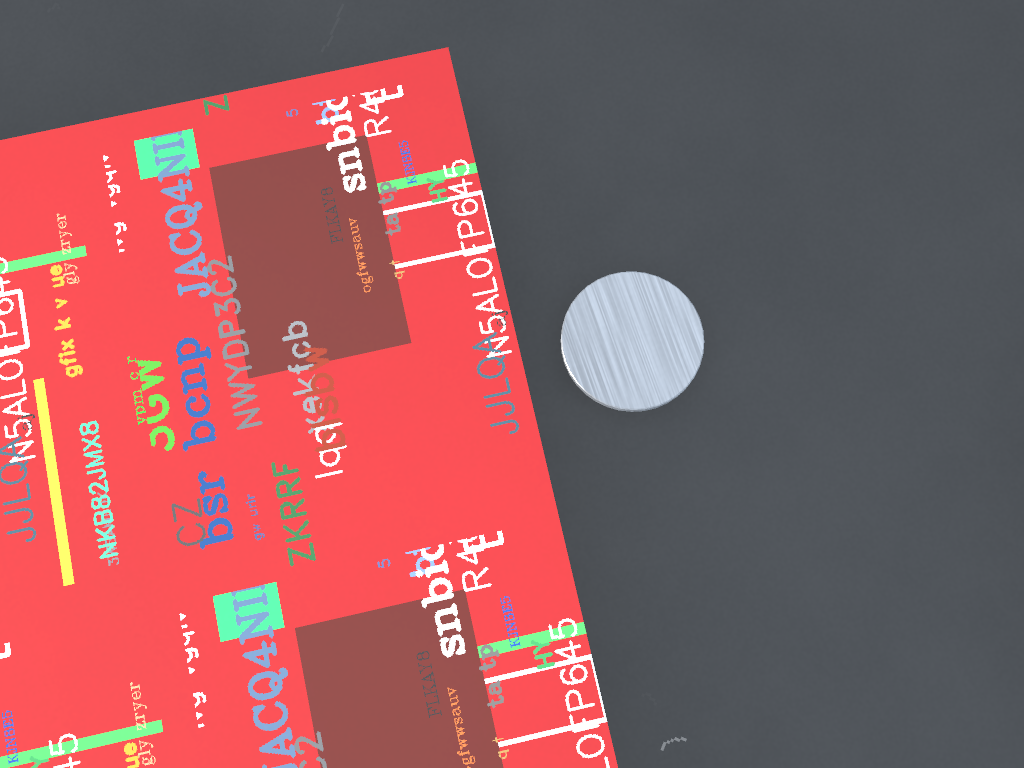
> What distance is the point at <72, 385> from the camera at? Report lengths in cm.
21.0 cm.
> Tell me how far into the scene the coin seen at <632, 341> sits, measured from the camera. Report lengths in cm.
22.9 cm.
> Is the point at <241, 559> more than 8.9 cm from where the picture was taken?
Yes.
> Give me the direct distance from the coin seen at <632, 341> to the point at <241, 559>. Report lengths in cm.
7.8 cm.
